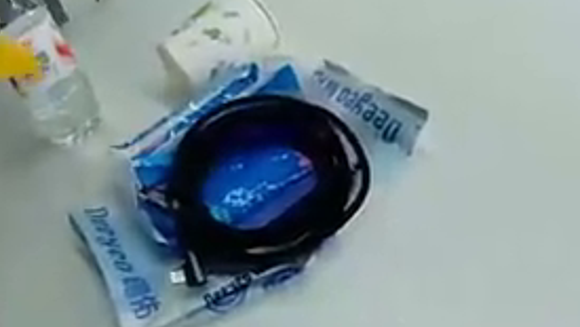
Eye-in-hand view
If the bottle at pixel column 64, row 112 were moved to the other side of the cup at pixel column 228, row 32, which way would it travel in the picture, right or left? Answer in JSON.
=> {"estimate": "right"}
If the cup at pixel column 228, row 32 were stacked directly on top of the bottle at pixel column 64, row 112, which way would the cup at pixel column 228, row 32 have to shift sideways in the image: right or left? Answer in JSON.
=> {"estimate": "left"}
